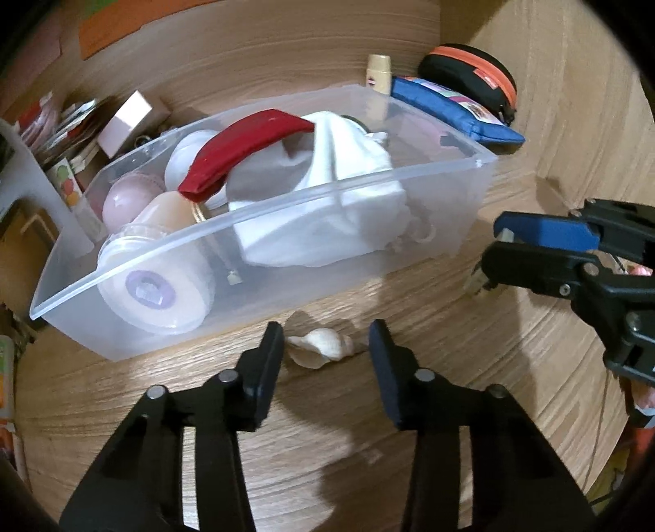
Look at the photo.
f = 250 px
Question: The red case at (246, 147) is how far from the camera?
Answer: 92 millimetres.

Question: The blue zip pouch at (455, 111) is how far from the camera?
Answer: 211 millimetres.

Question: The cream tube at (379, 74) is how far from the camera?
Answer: 259 millimetres.

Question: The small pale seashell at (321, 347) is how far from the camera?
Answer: 111 millimetres.

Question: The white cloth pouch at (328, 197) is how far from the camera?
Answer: 86 millimetres.

